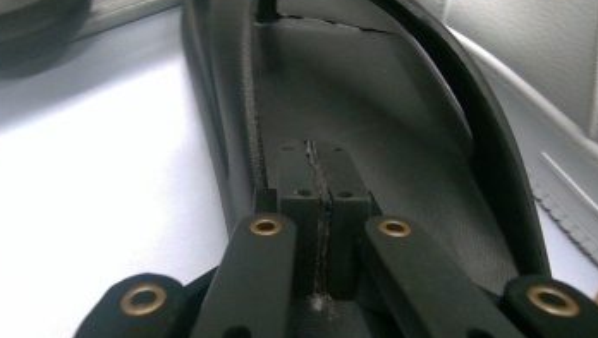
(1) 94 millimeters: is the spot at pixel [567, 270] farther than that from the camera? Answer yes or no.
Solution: yes
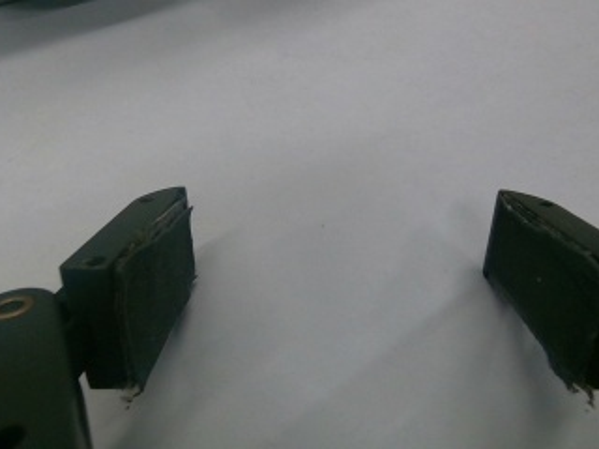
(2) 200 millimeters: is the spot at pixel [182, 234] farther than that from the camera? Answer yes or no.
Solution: no
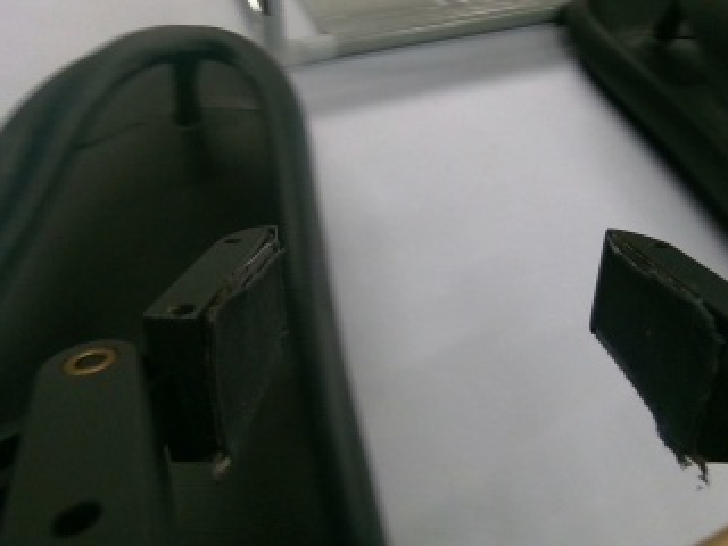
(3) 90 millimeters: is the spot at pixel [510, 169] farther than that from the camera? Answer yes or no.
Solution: yes
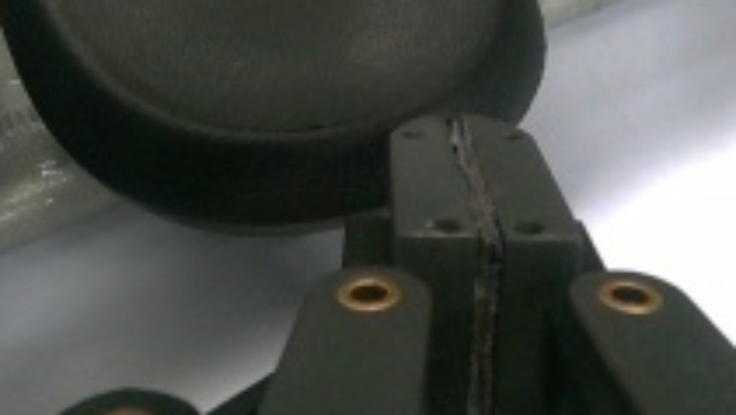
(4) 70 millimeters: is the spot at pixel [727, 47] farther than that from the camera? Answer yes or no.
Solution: yes
